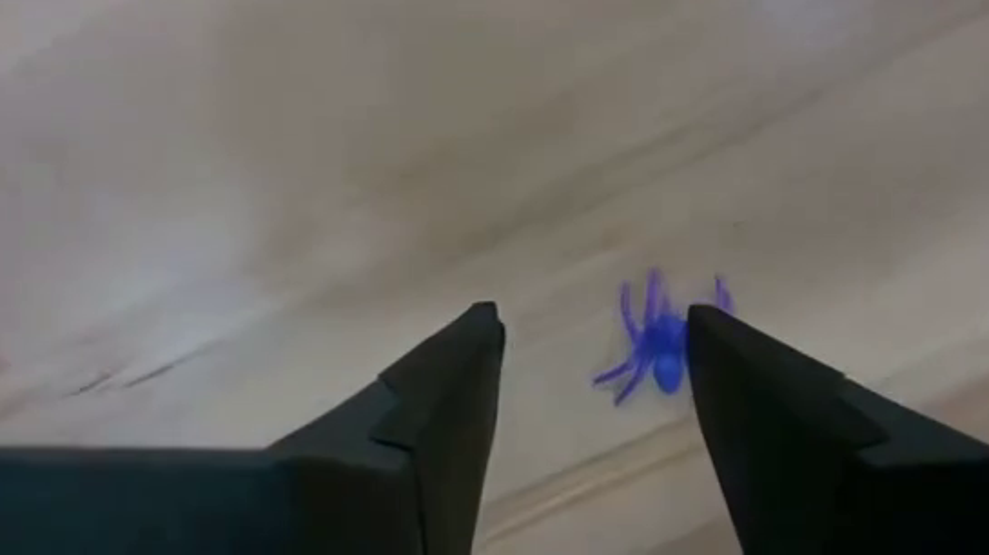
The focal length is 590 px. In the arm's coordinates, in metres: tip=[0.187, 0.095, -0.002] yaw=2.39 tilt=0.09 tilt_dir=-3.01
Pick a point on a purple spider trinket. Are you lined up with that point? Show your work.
Purple spider trinket: at (659, 336)
Where the gripper would land: (594, 309)
Gap right in the picture ≈ 0.014 m
Gap up in the picture ≈ -0.006 m
Picture right, in the arm's axes = (cos(yaw), sin(yaw)) = (cos(2.39), sin(2.39)) = (-0.731, 0.683)
Picture up, in the arm's axes = (-sin(yaw), cos(yaw)) = (-0.683, -0.731)
Move = gap right * picture right + gap up * picture up = 0.014 * (-0.731, 0.683) + (-0.006) * (-0.683, -0.731) = (-0.006, 0.014) m
New position = tip + move = (0.187, 0.095) + (-0.006, 0.014) = (0.181, 0.109) m
Length of the move = sqrt((-0.006)^2 + 0.014^2) = 0.015 m
Lined up (within 0.02 m)? 0.015 < 0.02, so yes
